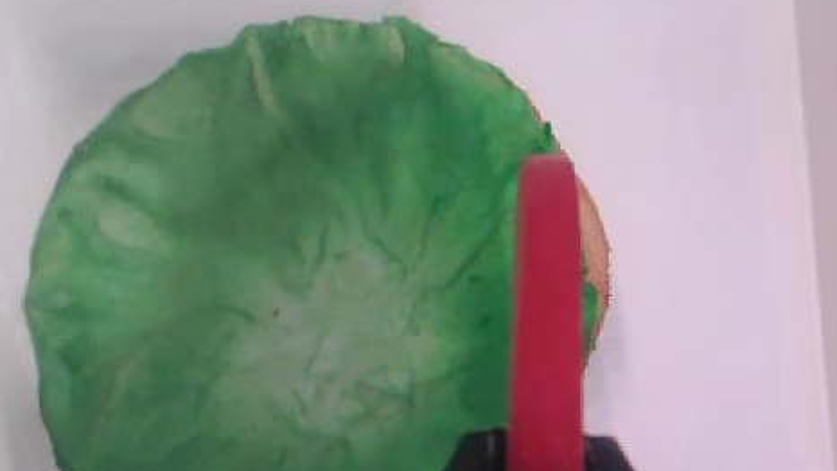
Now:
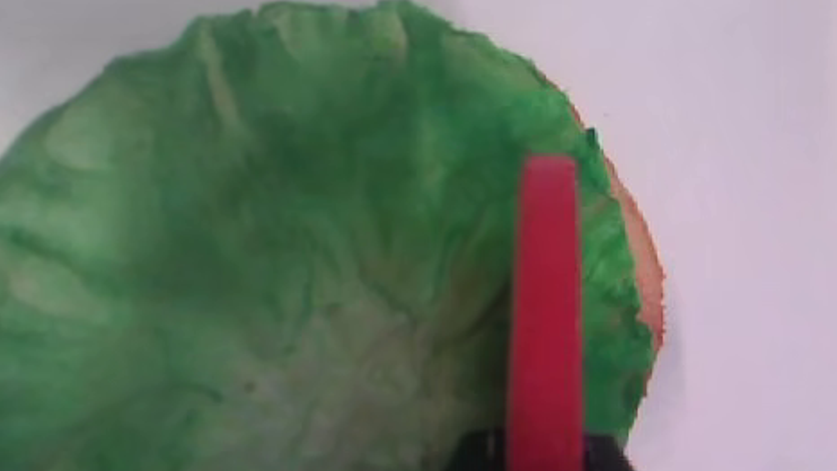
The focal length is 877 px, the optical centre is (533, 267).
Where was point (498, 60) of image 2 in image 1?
[474, 66]
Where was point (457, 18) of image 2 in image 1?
[440, 33]
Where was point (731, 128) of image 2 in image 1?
[671, 136]
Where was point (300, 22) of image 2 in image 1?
[323, 32]
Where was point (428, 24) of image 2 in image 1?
[420, 37]
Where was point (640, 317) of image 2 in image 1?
[589, 279]
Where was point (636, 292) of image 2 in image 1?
[586, 260]
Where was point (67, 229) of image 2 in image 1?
[144, 181]
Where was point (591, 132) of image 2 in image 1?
[548, 125]
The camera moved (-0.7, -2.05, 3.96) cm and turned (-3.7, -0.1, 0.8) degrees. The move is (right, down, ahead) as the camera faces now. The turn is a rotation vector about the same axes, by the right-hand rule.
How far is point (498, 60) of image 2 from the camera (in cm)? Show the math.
In image 1: (474, 66)
Lens distortion: small
Corrected for the turn = (474, 66) rotated by (3.7, 0.1, -0.8) degrees = (471, 6)
Shift in y = 6 - 60 = -54 px
Pixels from centre = 6 - 267 = -261 px
Depth = (focal length * move down - pixels from centre * move ahead) / shift = (877 * (-2.05) - (-261) * 3.96) / (-54) = (-1797.85 - (-1033.56)) / (-54) = -764.29 / (-54) = 14.2 cm
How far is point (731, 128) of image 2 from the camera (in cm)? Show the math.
In image 1: (671, 136)
Lens distortion: small
Corrected for the turn = (671, 136) rotated by (3.7, 0.1, -0.8) degrees = (672, 75)
Shift in x = 672 - 731 = -59 px
Pixels from centre = 672 - 533 = 139 px
Depth = (focal length * move right - pixels from centre * move ahead) / shift = (877 * (-0.7) - 139 * 3.96) / (-59) = (-613.9 - 550.44) / (-59) = -1164.34 / (-59) = 19.7 cm
